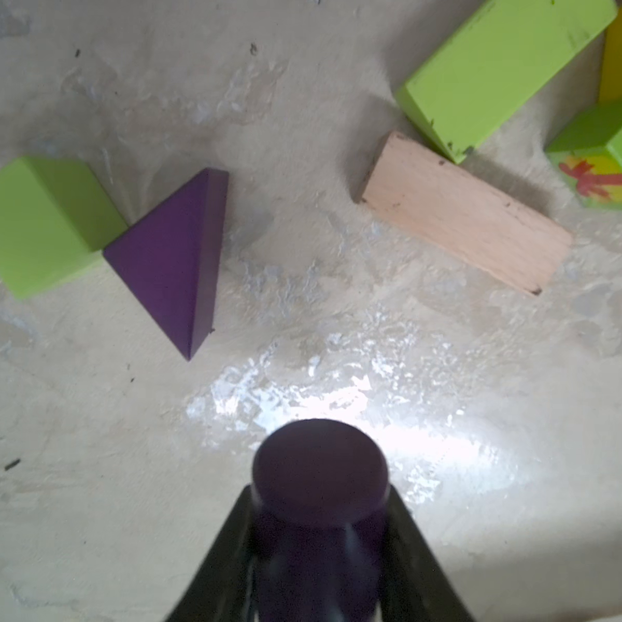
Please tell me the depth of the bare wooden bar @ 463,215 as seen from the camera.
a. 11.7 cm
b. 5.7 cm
a.
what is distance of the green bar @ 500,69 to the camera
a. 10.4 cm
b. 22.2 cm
a.
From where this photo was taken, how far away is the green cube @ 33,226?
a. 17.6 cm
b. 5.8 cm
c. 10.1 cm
c.
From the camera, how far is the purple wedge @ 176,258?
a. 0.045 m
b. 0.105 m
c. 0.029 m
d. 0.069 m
b.
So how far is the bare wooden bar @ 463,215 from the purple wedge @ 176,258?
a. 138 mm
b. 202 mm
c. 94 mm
c.
